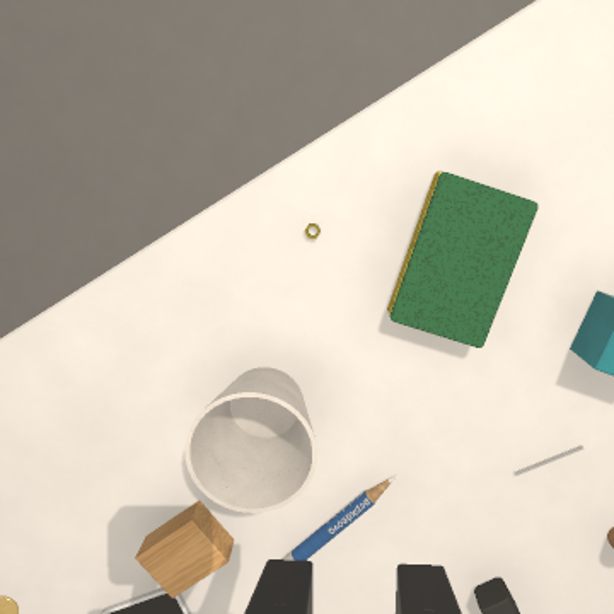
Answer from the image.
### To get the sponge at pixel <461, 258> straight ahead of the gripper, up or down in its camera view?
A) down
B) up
B)

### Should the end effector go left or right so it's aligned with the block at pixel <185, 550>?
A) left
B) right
A)

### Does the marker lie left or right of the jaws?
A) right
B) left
B)

